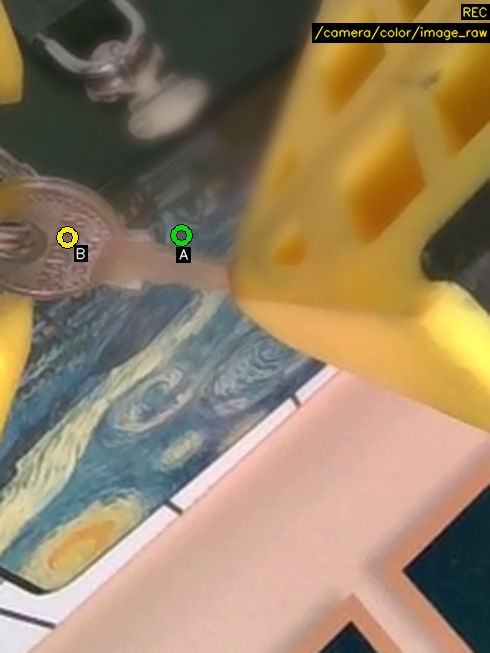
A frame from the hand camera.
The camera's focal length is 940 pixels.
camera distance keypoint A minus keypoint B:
16.8 cm.
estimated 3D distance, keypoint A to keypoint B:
16.9 cm.
